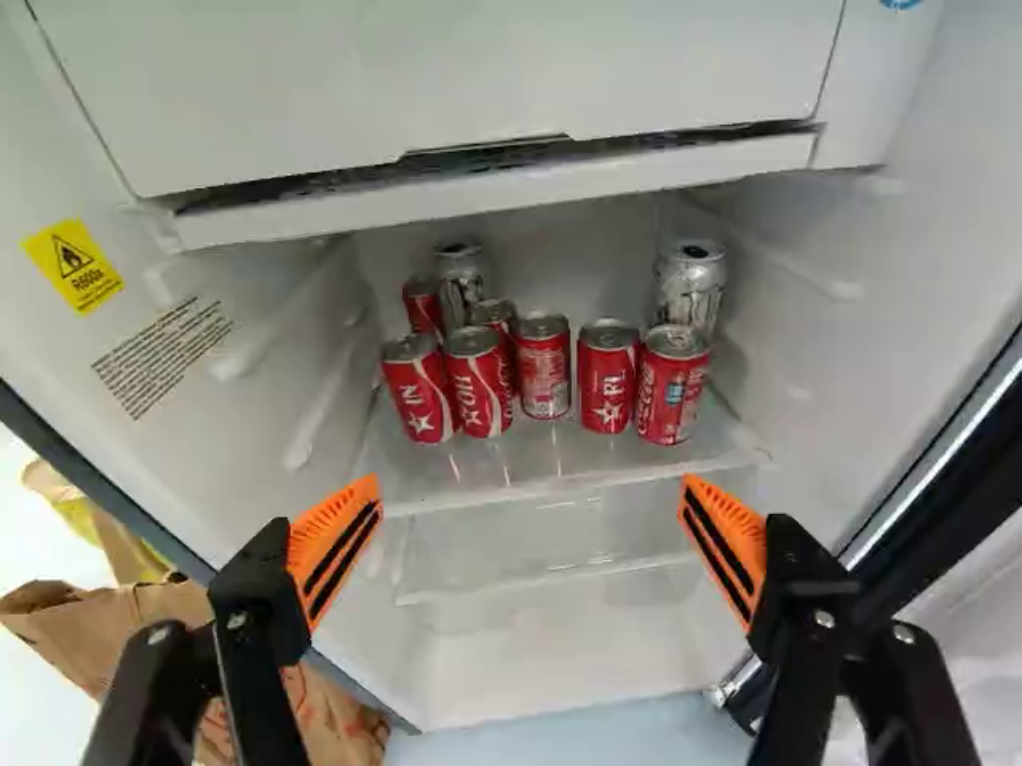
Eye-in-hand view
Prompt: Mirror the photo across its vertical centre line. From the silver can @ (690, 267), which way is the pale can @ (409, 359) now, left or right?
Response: right

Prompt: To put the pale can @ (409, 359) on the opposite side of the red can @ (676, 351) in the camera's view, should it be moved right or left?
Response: right

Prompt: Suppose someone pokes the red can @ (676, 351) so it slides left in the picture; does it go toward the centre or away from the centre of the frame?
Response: toward the centre

